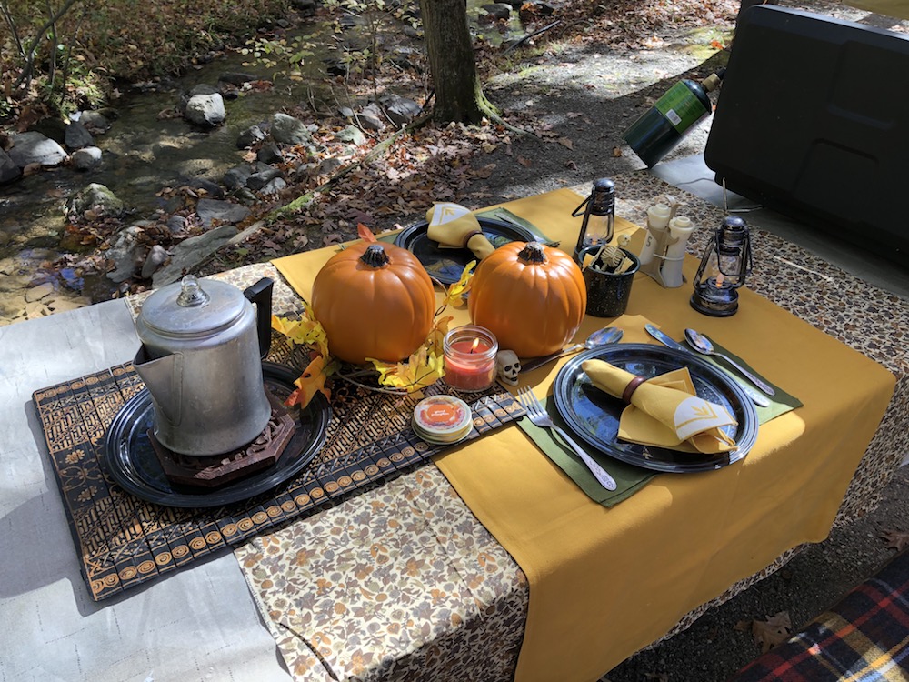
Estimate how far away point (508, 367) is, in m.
1.30
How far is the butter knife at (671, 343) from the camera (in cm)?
142.3
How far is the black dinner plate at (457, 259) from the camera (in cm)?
170.2
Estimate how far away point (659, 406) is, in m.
1.15
